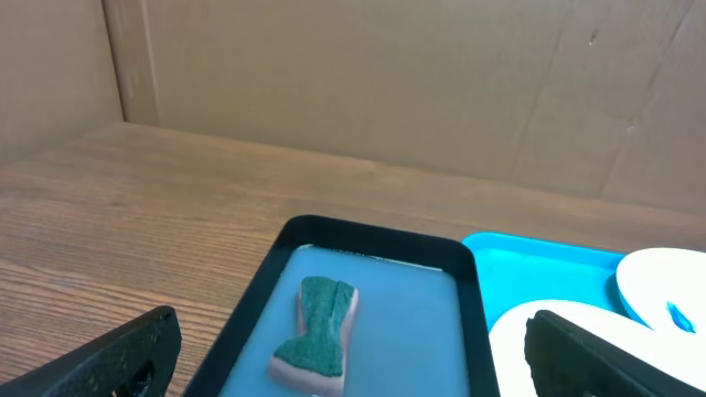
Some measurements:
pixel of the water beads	no water beads in this image
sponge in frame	YES
